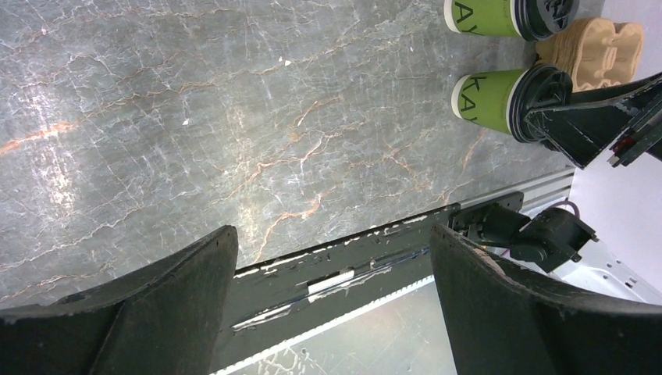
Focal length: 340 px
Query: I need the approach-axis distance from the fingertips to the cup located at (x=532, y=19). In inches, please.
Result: ~10.0 in
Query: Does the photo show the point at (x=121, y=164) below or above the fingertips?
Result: above
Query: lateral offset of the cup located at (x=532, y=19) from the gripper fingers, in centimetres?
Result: right: 19.6 cm
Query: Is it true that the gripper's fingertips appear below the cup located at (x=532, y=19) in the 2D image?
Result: yes
